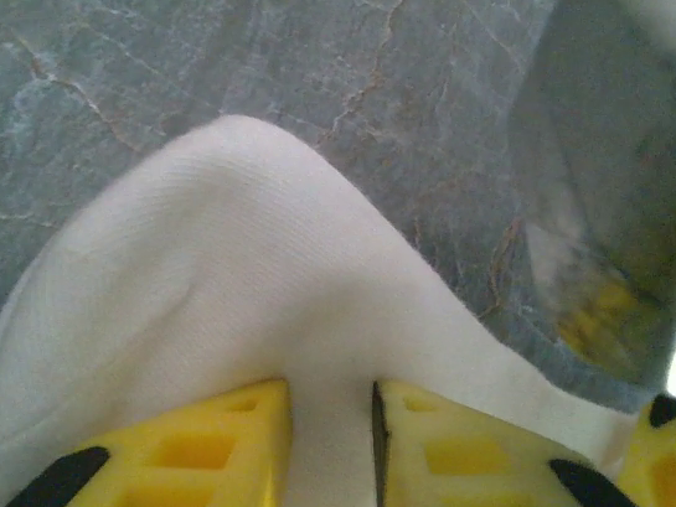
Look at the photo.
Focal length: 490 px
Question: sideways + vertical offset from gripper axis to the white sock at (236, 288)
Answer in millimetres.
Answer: Go 16mm left and 22mm up.

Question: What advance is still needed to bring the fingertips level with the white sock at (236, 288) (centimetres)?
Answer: 0.8cm ahead.

